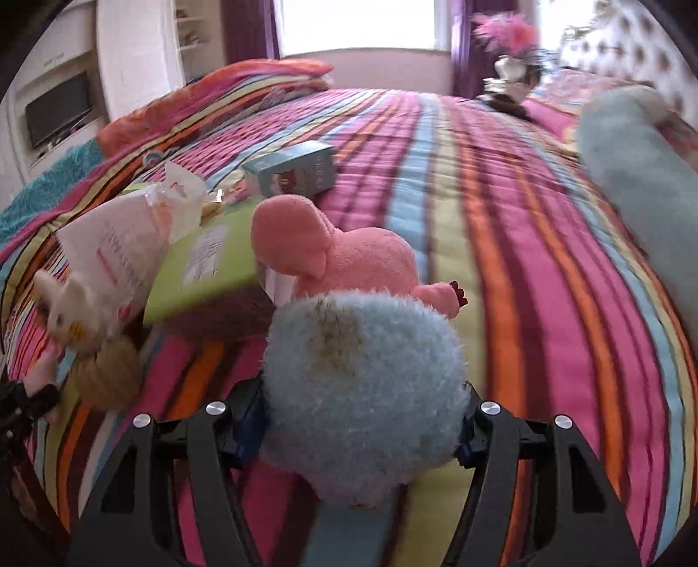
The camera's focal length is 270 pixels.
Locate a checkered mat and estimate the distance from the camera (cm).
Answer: not found
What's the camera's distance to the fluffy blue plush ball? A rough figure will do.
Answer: 7 cm
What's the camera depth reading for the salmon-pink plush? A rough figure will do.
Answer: 9 cm
